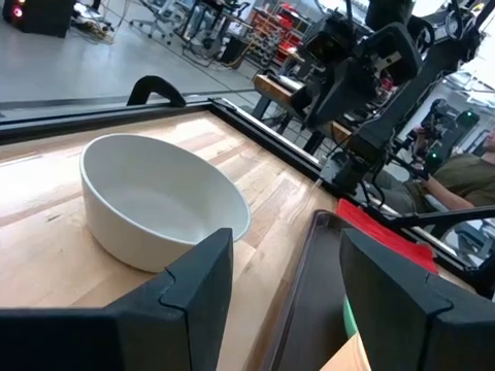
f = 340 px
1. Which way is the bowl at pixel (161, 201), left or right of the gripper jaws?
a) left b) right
a
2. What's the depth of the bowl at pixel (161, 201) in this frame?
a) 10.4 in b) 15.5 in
b
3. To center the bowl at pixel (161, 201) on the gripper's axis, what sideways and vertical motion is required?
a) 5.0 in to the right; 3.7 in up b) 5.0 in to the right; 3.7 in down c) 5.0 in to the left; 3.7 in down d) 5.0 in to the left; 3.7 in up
c
